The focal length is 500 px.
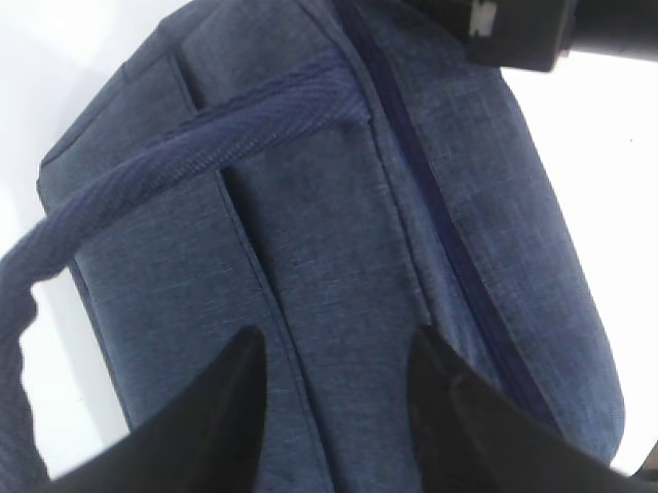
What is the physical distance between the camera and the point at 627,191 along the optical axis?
49.9cm

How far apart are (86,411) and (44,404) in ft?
0.066

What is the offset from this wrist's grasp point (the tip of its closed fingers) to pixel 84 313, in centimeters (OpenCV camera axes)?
(-13.2, 0.9, 15.0)

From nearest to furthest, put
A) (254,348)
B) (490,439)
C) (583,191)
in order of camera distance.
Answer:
1. (490,439)
2. (254,348)
3. (583,191)

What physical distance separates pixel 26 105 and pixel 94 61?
0.146ft

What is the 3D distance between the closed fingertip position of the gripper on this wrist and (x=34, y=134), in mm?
240

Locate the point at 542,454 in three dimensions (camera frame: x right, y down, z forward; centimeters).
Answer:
(2.9, 3.0, 6.9)

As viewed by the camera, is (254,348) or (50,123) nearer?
(254,348)

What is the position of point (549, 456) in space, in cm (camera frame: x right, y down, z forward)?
(3.0, 3.0, 6.9)

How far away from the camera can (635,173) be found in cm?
50.9

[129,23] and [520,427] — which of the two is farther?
[129,23]

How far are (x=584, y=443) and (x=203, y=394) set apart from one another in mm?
104

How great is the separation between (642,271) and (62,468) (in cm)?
49.5

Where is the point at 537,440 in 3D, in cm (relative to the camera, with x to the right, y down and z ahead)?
(3.0, 3.0, 7.3)

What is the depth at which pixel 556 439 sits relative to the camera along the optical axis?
7.4cm

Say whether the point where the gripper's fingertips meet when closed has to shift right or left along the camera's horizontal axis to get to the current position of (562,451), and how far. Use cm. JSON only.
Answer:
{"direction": "right", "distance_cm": 2.9}

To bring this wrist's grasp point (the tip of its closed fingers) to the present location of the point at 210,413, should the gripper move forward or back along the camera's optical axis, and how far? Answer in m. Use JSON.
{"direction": "back", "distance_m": 0.039}

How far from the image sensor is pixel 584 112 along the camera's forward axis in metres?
0.489

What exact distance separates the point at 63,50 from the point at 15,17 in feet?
0.094

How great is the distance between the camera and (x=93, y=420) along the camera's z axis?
26.4cm

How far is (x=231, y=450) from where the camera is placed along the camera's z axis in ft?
0.277

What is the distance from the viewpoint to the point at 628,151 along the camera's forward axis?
1.673ft

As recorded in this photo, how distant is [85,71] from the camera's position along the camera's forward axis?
0.290 meters

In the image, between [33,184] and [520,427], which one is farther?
[33,184]

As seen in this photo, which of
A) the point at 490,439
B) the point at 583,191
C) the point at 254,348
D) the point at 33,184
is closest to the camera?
the point at 490,439

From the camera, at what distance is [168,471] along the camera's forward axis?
0.064 m
